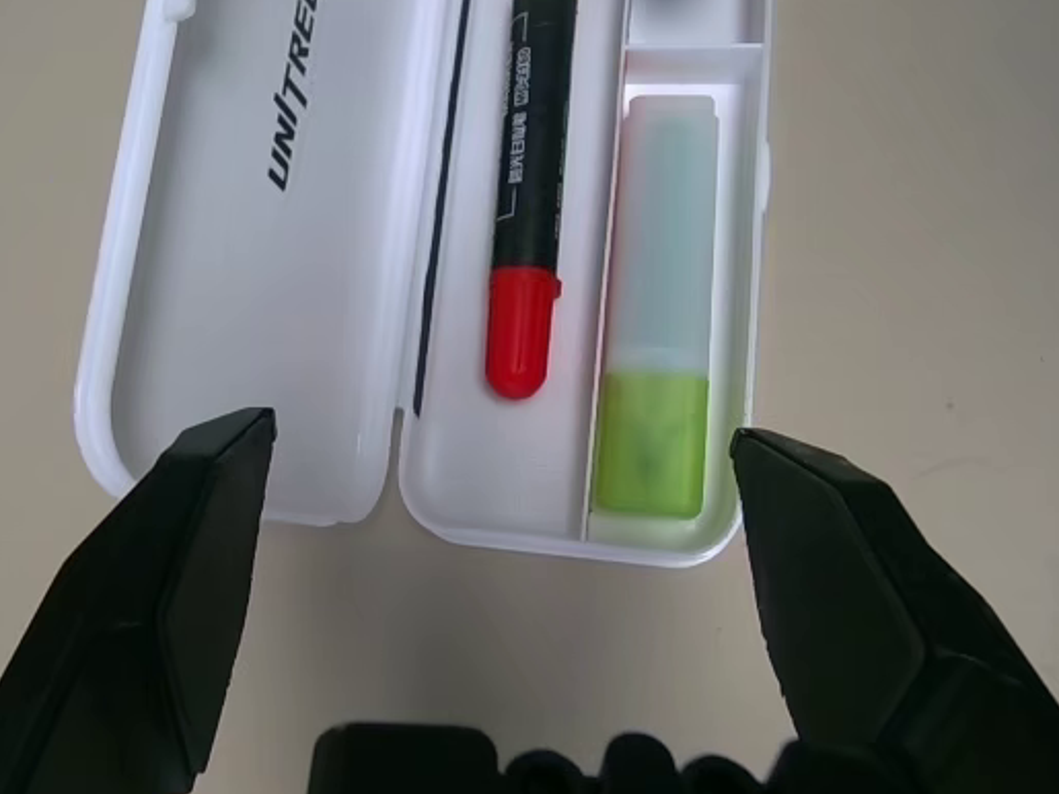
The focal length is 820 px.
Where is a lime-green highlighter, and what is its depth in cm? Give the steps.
Position in the image: (650, 435)
Endpoints: (608, 301), (711, 308)
Size in pixels = √((711 − 608)² + (308 − 301)²) = 103 px
Actual size ≈ 2.6 cm
Depth = focal length × actual size ÷ size in pixels = 820 × 2.6 ÷ 103 = 20.7 cm
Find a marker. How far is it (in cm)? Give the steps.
Position in the image: (523, 270)
Endpoints: (500, 176), (562, 180)
Size in pixels = √((562 − 500)² + (180 − 176)²) = 62 px
Actual size ≈ 1.7 cm
Depth = focal length × actual size ÷ size in pixels = 820 × 1.7 ÷ 62 = 22.5 cm
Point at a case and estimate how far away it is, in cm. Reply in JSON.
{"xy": [295, 264], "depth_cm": 18.9}
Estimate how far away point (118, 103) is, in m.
0.260
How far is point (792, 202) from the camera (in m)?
0.216
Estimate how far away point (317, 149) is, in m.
0.195
